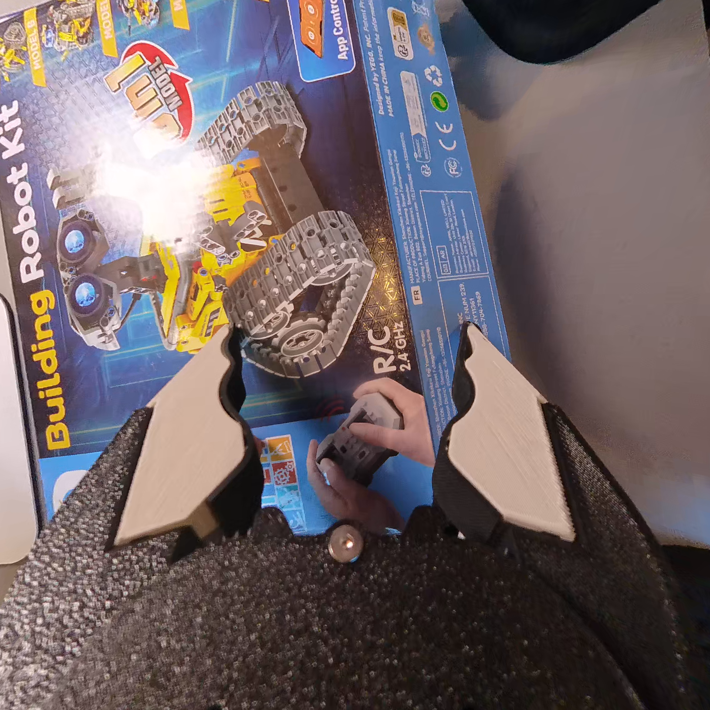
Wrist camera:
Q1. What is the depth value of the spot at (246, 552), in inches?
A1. 2.0 inches

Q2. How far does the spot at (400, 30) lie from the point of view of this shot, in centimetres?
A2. 14.7 centimetres

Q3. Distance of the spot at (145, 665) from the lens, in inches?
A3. 1.6 inches

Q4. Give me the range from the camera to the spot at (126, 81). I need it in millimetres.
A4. 155 millimetres

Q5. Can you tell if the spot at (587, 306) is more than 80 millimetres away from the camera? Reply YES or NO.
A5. YES

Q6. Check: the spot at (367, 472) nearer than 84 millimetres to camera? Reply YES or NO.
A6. NO

